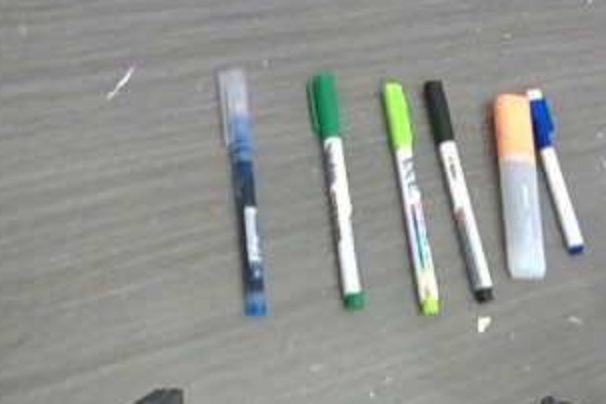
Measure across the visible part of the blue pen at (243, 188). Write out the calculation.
Actual size ≈ 14.0 cm
Edges: (231, 68), (256, 315)
Size in the image = sqrt((256 - 231)^2 + (315 - 68)^2) = 248 px
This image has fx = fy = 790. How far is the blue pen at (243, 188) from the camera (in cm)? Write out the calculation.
Depth = focal length * actual size / size in the image = 790 * 14.0 / 248 = 44.6 cm
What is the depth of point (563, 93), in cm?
52.5
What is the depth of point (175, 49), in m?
0.434
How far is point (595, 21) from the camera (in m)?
0.554
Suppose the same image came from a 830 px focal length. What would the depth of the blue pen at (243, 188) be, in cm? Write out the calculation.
Depth = focal length * actual size / size in the image = 830 * 14.0 / 248 = 46.9 cm
